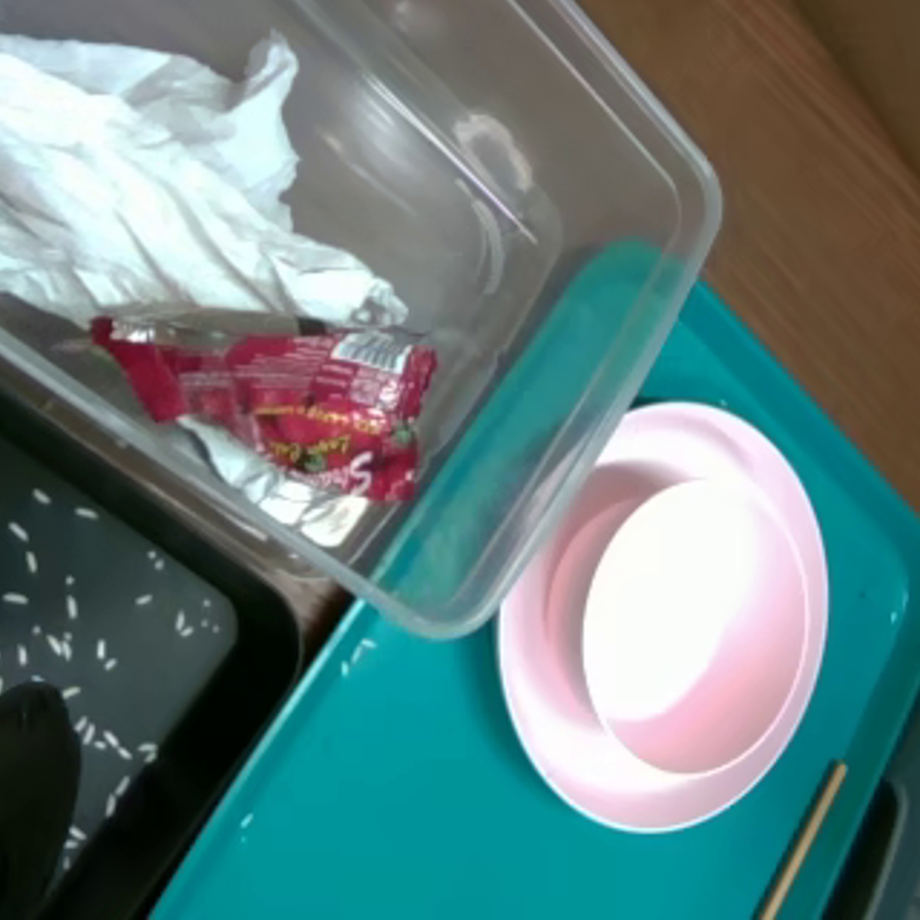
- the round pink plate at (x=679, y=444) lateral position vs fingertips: Right 6.8 centimeters.
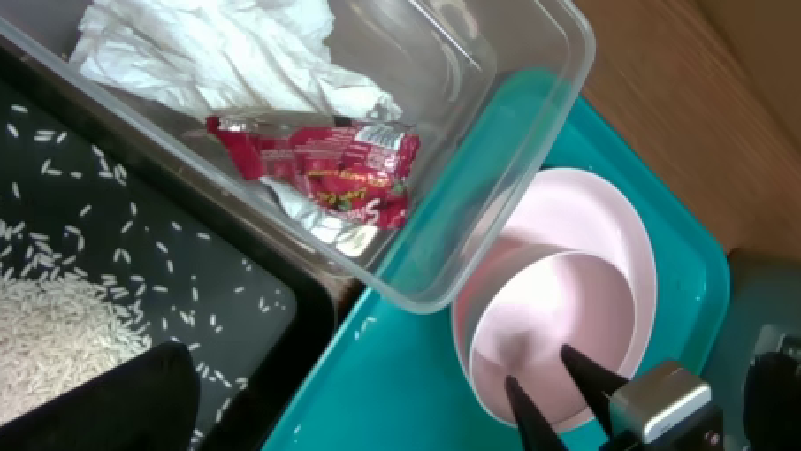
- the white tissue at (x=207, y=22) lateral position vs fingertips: Left 12.6 centimeters.
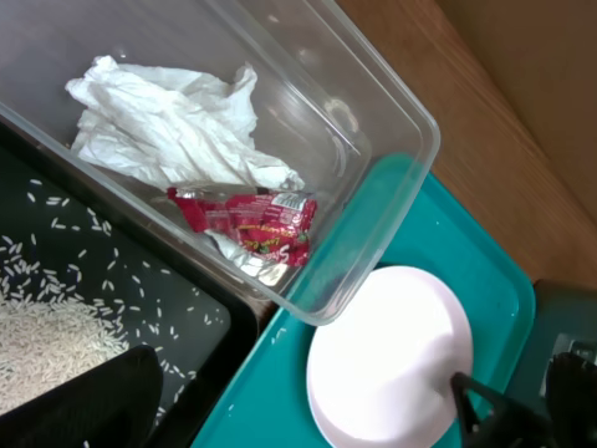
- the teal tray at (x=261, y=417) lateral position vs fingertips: Left 8.1 centimeters.
